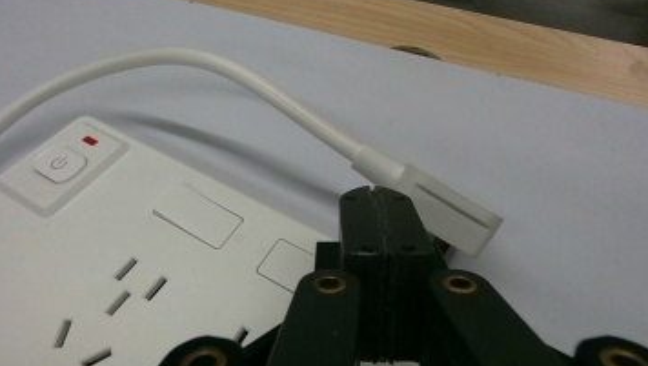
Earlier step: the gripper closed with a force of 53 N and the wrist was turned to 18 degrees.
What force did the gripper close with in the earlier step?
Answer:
The gripper closed with a force of 53 N.
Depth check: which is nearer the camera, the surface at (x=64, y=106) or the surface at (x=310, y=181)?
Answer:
The surface at (x=310, y=181) sits closer.
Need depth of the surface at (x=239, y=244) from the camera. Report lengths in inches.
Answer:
The surface at (x=239, y=244) sits about 5.0 inches away.
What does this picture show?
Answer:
A black gripper is at a flat white plug on a cable, beside a white power strip on a pale surface.
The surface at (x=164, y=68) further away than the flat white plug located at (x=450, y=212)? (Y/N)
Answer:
Y
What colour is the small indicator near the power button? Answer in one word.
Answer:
Red
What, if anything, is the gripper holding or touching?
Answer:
The gripper appears to be holding or touching the white plug at the end of the cable.
